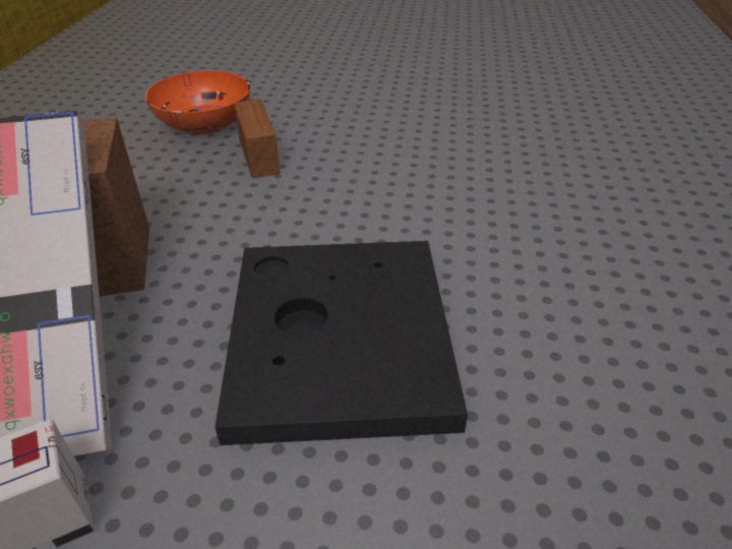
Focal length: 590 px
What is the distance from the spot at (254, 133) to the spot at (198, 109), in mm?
about 137mm
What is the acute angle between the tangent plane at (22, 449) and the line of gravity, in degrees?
about 90 deg
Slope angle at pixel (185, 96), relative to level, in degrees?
about 50 deg
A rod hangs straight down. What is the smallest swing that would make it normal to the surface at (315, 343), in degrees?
about 0 deg
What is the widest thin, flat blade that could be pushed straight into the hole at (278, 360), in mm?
about 7mm
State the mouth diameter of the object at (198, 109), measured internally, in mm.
about 90mm
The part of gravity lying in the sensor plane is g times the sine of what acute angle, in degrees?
about 50 deg
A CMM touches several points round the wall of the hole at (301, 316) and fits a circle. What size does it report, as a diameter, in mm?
about 31mm
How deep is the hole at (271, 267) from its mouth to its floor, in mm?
about 3mm
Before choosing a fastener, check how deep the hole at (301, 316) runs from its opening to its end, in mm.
about 10mm
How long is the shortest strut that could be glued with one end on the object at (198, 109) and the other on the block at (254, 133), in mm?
about 4mm
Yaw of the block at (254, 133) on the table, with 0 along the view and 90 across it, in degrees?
about 17 deg
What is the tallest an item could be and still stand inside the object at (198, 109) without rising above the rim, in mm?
about 27mm
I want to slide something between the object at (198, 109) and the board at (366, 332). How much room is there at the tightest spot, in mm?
about 176mm
